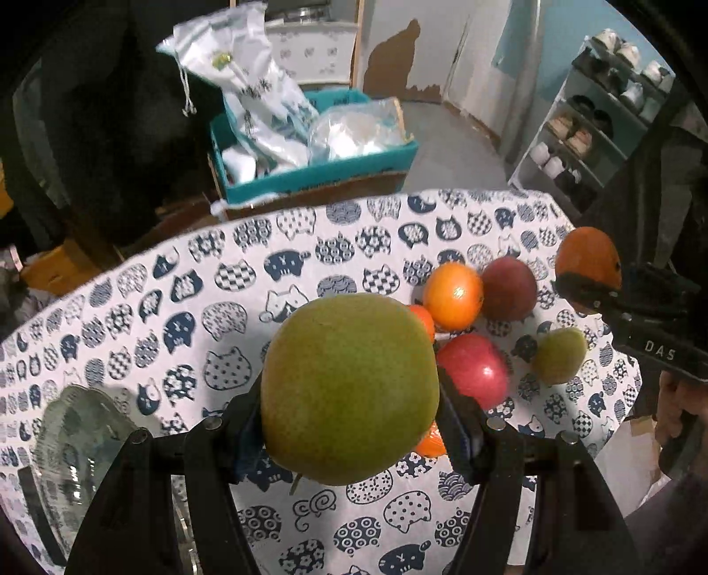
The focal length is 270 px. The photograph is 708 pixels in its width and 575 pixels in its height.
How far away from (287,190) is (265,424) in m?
0.380

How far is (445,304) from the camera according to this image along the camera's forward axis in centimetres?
23.1

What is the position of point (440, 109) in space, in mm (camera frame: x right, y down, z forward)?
(561, -1200, 1357)

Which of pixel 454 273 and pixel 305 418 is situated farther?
pixel 454 273

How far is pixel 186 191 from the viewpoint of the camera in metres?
0.559

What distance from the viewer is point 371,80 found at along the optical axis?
1.178 m

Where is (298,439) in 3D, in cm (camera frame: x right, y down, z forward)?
(-1.5, 3.9, 6.8)

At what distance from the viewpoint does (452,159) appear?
1070 millimetres

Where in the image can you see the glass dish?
(75,460)

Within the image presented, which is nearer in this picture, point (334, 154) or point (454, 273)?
point (454, 273)

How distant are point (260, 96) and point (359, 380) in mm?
428

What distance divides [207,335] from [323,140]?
0.370m

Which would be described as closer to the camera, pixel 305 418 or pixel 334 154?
pixel 305 418

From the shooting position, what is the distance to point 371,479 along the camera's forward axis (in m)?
0.191

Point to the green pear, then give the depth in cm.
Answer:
(350, 389), 7.1 cm

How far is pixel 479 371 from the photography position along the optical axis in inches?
7.56

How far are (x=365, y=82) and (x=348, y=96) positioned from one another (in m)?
1.011

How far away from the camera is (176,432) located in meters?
0.176

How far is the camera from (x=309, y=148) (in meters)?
0.417
